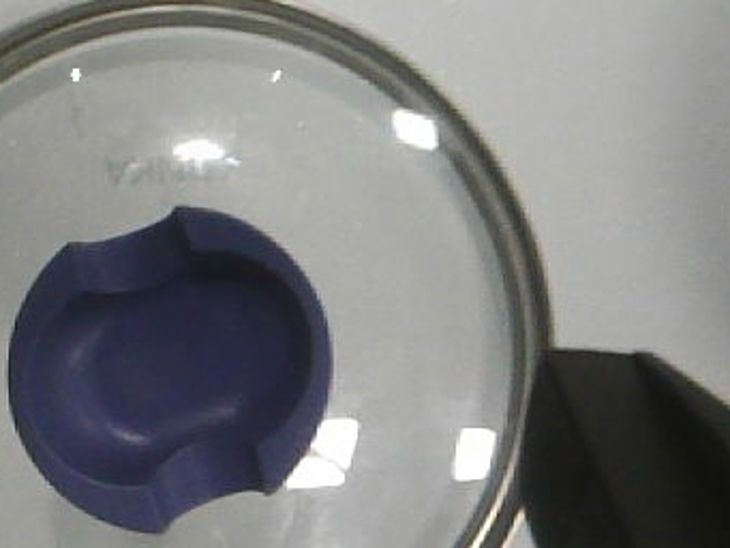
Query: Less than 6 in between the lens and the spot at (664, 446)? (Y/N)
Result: Y
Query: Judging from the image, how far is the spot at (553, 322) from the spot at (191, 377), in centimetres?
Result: About 9.9 cm, straight-line.
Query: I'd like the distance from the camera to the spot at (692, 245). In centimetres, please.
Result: 26.2 cm.
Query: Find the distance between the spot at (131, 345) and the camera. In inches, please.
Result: It's 7.7 in away.
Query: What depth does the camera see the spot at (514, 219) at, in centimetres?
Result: The spot at (514, 219) sits about 25.2 cm away.
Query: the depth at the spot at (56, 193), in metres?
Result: Somewhere near 0.245 m.
